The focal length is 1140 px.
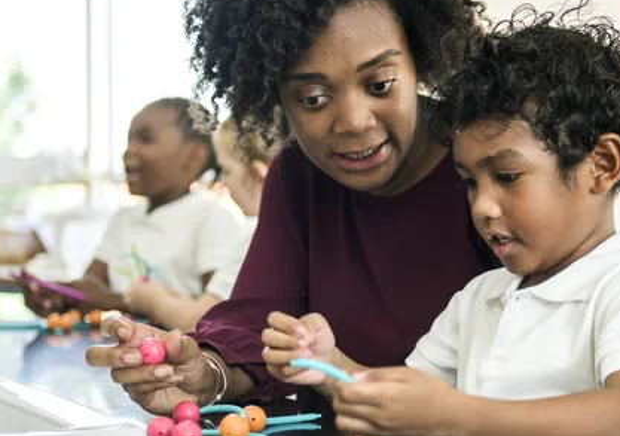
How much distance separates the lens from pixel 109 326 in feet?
3.52

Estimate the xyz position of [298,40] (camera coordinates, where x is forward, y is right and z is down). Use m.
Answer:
(1.30, -0.01, -0.20)

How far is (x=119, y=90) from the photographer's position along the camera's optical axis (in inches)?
189

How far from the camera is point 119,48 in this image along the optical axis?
4.77 meters

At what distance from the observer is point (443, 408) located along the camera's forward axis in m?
0.78

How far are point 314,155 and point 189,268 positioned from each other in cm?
164

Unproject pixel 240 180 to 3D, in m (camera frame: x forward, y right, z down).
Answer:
(3.03, -0.18, -0.10)

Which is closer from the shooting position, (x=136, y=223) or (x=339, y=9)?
(x=339, y=9)

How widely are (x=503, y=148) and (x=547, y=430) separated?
325mm

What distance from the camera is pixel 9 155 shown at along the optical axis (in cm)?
526

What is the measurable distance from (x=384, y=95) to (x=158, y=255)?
1.73 metres

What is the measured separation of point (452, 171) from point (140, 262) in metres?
1.37

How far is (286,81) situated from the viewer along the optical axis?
52.0 inches

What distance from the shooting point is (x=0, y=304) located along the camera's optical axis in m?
2.99

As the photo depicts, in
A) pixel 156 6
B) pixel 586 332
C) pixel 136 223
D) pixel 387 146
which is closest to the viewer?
pixel 586 332

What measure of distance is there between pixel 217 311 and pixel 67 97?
3.69m

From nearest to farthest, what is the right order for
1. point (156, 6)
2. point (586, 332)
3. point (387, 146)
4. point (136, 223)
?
1. point (586, 332)
2. point (387, 146)
3. point (136, 223)
4. point (156, 6)

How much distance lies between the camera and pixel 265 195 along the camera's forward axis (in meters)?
1.55

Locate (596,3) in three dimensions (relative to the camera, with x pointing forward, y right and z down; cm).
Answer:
(282, 71, -53)

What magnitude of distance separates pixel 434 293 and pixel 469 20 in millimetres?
357

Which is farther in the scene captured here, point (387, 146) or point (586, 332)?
point (387, 146)

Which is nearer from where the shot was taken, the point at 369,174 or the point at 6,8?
the point at 369,174

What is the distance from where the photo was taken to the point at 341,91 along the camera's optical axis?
127cm
